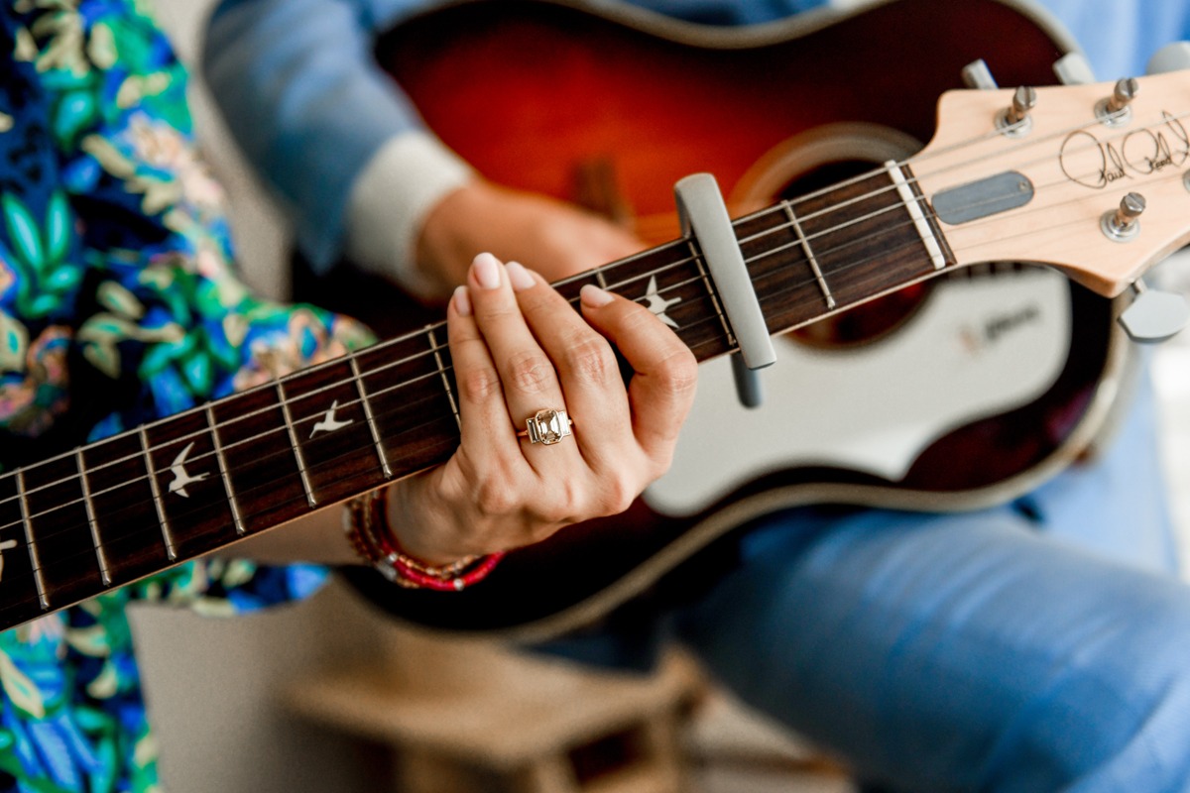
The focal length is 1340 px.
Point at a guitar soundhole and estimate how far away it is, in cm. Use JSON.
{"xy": [827, 171], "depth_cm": 68.7}
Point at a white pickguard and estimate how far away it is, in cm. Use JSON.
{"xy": [877, 391], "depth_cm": 69.9}
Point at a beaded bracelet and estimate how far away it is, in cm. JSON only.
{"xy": [392, 556], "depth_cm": 52.9}
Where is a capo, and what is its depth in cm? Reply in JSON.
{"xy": [726, 279], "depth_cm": 47.0}
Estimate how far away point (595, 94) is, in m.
0.742
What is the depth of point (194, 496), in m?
0.486
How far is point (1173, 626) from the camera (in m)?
0.600
